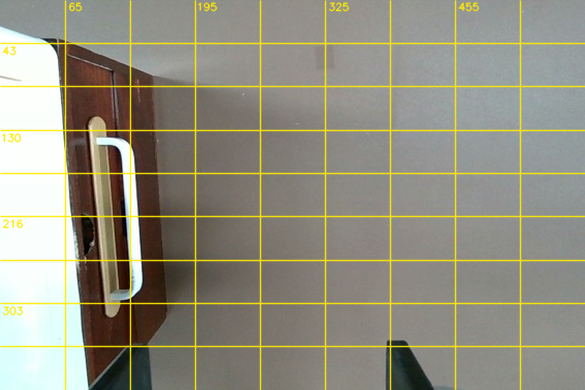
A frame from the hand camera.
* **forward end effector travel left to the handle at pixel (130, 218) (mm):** 262
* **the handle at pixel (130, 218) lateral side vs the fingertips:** left
